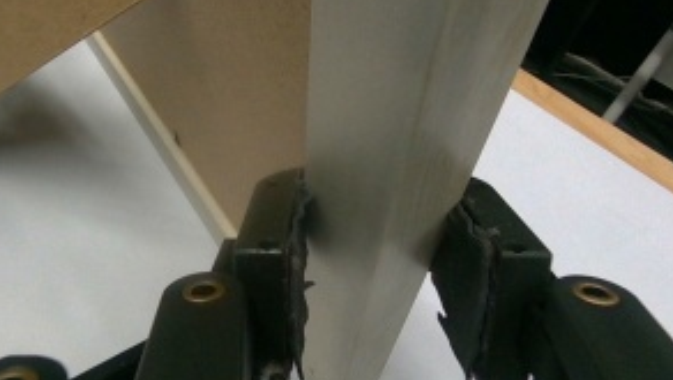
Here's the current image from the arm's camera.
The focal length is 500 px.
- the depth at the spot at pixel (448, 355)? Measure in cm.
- roughly 19.9 cm
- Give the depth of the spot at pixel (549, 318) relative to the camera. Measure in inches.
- roughly 2.7 in
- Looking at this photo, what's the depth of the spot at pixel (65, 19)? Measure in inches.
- roughly 6.4 in
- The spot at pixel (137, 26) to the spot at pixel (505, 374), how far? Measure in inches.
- roughly 8.4 in
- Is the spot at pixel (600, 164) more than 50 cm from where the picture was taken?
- no
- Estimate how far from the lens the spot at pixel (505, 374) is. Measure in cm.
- roughly 8.0 cm
